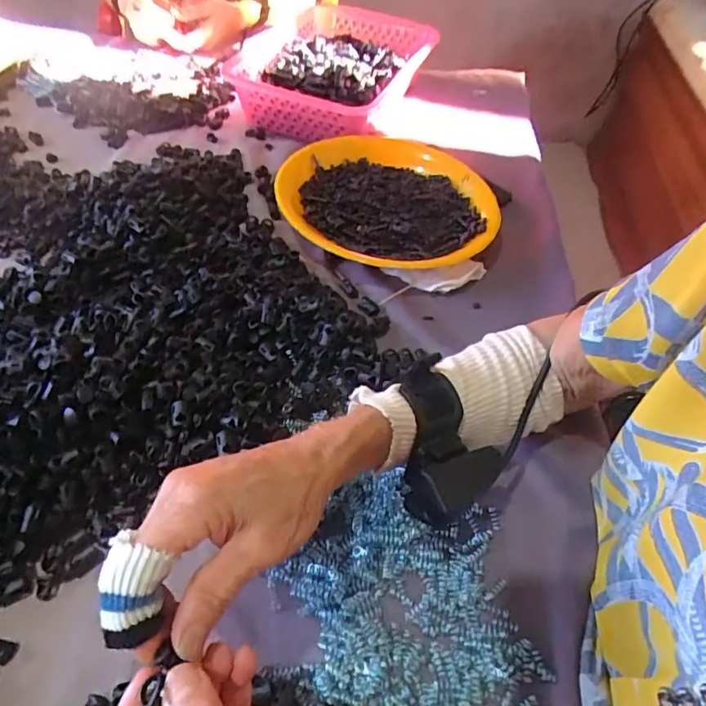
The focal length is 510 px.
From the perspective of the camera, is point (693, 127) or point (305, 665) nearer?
point (305, 665)

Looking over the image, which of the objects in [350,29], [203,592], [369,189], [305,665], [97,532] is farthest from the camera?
[350,29]

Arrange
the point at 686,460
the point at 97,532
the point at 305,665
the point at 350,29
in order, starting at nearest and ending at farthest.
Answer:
the point at 686,460, the point at 305,665, the point at 97,532, the point at 350,29

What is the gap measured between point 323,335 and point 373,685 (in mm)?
256

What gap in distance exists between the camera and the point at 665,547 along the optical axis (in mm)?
266

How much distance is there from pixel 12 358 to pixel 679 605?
45.4 centimetres

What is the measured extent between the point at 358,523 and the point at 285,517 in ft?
0.459

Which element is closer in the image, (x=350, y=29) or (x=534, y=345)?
(x=534, y=345)

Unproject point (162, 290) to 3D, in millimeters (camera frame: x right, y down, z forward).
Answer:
(-178, -58, 474)

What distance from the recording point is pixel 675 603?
0.259 metres

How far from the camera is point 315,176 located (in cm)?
58.8

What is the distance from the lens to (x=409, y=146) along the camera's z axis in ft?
2.099

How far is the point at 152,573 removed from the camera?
0.210 metres

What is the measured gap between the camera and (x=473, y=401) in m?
0.336

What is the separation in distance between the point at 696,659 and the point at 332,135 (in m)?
0.616

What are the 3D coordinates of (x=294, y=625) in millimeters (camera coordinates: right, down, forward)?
(-38, 178, 332)

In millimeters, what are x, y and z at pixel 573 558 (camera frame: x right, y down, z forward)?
(156, 145, 360)

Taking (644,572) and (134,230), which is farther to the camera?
(134,230)

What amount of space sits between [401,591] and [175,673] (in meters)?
0.174

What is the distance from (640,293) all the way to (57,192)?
22.09 inches

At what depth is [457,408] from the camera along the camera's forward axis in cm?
32.7

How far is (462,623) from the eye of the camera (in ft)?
1.102

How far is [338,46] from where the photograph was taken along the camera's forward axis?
0.724 m
